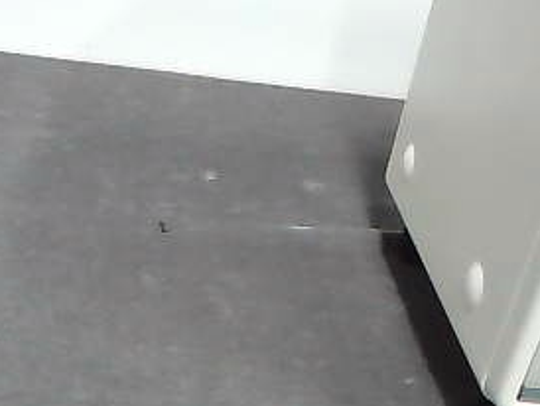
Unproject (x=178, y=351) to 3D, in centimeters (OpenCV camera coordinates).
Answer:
(-3.9, 6.3, 37.6)

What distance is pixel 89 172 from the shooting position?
533 millimetres

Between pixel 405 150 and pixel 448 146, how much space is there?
0.222 ft

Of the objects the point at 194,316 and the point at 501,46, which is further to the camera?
the point at 194,316

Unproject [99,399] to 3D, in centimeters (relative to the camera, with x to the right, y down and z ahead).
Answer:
(-6.6, 7.6, 33.8)

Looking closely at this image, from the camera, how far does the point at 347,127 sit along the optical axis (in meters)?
0.681

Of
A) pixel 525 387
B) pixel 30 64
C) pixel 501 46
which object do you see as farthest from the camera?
pixel 30 64

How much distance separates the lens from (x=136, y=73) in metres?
0.719

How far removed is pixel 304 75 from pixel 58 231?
0.338 metres

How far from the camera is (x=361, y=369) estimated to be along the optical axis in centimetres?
38.9

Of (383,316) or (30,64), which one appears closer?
(383,316)

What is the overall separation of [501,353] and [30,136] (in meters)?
0.348

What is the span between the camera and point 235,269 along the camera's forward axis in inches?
17.87

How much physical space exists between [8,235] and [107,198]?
0.075 m

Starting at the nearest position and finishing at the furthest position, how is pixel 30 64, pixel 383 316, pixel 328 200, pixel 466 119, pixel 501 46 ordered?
pixel 501 46, pixel 466 119, pixel 383 316, pixel 328 200, pixel 30 64

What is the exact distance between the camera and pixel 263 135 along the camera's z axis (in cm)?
63.6

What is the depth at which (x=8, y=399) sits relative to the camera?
1.078ft

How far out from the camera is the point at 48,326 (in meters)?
0.378

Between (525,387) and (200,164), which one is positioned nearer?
(525,387)

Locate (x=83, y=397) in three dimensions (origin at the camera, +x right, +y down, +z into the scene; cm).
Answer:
(-7.2, 7.5, 33.8)

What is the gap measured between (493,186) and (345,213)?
7.47 inches

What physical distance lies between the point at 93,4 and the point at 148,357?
408mm

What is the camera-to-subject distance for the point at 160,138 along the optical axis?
0.602 metres
